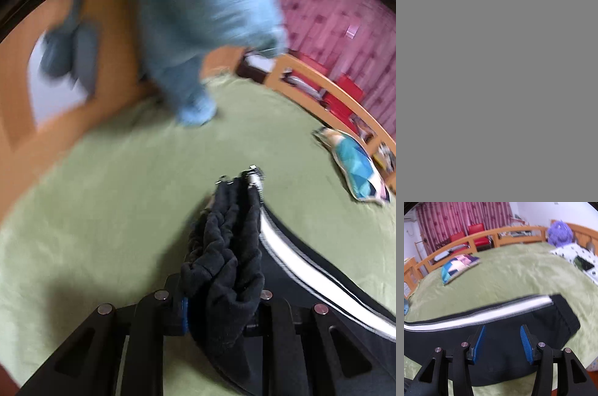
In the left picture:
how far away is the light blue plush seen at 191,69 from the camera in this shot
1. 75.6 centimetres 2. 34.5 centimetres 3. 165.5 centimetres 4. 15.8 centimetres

2. 34.5 centimetres

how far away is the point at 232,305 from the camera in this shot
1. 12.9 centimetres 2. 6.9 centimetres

2. 6.9 centimetres

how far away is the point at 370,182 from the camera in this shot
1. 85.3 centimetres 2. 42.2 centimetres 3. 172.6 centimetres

2. 42.2 centimetres

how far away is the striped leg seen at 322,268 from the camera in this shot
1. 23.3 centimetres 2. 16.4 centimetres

1. 23.3 centimetres

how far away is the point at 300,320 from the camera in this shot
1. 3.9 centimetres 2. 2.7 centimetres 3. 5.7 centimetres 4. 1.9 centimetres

3. 5.7 centimetres

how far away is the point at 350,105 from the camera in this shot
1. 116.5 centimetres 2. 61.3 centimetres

2. 61.3 centimetres

